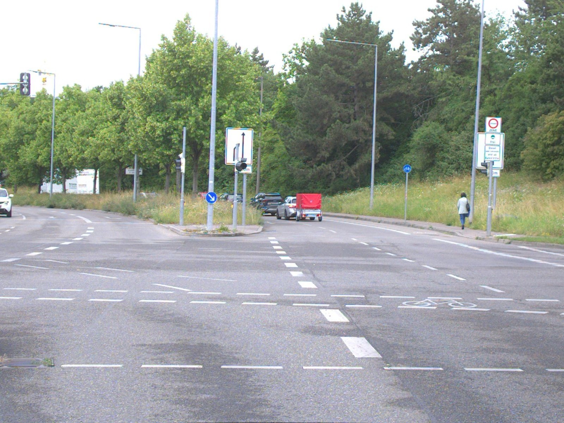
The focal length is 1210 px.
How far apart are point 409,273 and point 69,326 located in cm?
1185

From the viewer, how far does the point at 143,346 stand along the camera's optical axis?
11.6 m

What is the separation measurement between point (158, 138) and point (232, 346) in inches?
1976

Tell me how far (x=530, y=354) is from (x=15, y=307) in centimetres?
672

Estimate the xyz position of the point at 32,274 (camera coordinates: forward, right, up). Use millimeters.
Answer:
(21926, -4539, -1133)

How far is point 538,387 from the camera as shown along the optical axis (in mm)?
9436

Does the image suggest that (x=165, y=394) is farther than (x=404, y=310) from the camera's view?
No

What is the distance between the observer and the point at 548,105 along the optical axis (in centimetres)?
7811

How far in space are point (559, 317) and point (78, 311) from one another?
234 inches

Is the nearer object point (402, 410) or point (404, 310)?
point (402, 410)

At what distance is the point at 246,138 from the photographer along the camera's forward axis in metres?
53.3

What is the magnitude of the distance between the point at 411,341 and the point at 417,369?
1.94 metres

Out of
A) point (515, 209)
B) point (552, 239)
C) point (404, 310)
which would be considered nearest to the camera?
point (404, 310)

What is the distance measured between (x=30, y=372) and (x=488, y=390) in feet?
12.2

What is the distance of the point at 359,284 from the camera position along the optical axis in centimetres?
2039

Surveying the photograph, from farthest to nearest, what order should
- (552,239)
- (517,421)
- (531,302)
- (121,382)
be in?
1. (552,239)
2. (531,302)
3. (121,382)
4. (517,421)

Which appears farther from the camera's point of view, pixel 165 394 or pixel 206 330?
pixel 206 330

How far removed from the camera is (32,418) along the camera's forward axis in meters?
7.88

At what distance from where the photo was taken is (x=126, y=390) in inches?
361

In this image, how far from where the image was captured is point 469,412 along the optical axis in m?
8.44

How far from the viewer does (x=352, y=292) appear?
735 inches

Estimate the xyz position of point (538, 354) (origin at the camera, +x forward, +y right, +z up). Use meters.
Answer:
(11.73, 2.49, -1.37)

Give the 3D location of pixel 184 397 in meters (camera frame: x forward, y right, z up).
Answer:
(8.85, -0.72, -1.36)
